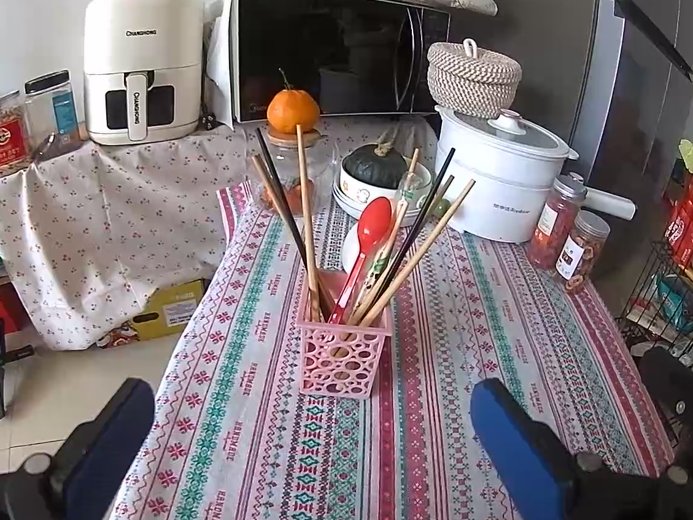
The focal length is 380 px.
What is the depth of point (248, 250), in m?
0.52
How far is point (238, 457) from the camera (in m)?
0.29
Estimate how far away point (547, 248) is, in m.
0.50
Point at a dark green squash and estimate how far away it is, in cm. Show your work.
Pixel: (377, 164)
Edges: (352, 151), (403, 174)
Span in the image = sqrt((403 - 352)**2 + (174 - 151)**2) = 56 px
True span ~ 8.7 cm
Depth = focal length * true span / span in the image = 380 * 8.7 / 56 = 59.0 cm
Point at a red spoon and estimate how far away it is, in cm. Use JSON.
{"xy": [377, 217], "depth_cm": 31.0}
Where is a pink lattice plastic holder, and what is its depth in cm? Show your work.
Pixel: (339, 355)
Edges: (301, 342), (381, 348)
Span in the image = sqrt((381 - 301)**2 + (348 - 342)**2) = 80 px
True span ~ 6.7 cm
Depth = focal length * true span / span in the image = 380 * 6.7 / 80 = 31.8 cm
